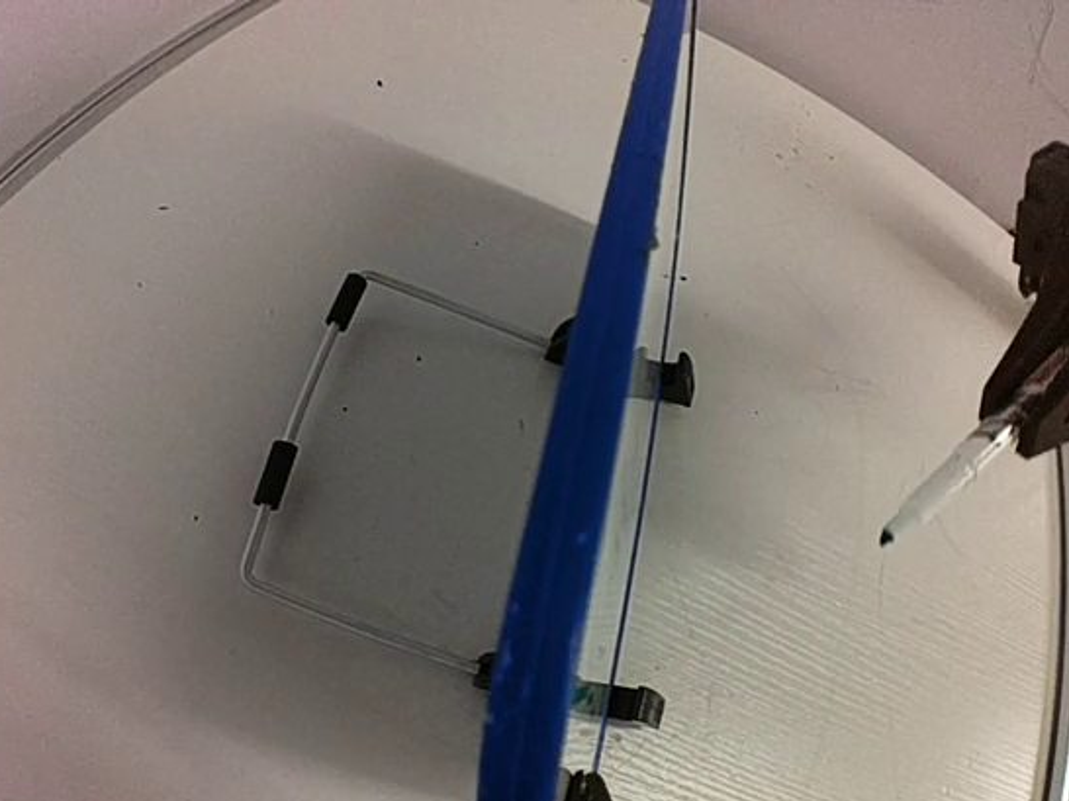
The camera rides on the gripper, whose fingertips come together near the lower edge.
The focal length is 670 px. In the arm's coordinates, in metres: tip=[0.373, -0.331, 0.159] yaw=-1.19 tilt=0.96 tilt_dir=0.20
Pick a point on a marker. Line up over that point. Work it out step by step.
Marker: pixel (993, 435)
Where the gripper would land: (449, 788)
Error right in the image ≈ 0.109 m
Error up in the image ≈ 0.073 m
Image right, in the arm's axes = (cos(yaw), sin(yaw)) = (cos(-1.19), sin(-1.19)) = (0.372, -0.928)
Image up, in the arm's axes = (-sin(yaw), cos(yaw)) = (0.928, 0.372)
Move = error right × image right + error up × image up = 0.109 × (0.372, -0.928) + 0.073 × (0.928, 0.372) = (0.108, -0.074) m
Target = tip + move = (0.373, -0.331) + (0.108, -0.074) = (0.481, -0.405) m
Length of the move = √(0.108² + (-0.074)²) = 0.131 m
Lined up before the move (within 0.02 m)? 0.131 ≥ 0.02, so no
